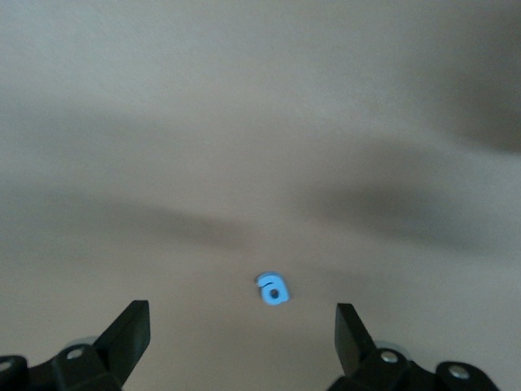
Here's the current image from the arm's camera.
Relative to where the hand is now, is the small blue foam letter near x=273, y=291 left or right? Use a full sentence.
Relative to the gripper, the small blue foam letter near x=273, y=291 is on the right.

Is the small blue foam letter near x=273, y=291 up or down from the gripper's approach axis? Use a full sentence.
In gripper coordinates, pointing straight at the small blue foam letter near x=273, y=291 requires the gripper to move down.

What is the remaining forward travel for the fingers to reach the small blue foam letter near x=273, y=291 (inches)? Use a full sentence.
The fingertips would draw level with the small blue foam letter near x=273, y=291 after a forward move of 5.7 in.

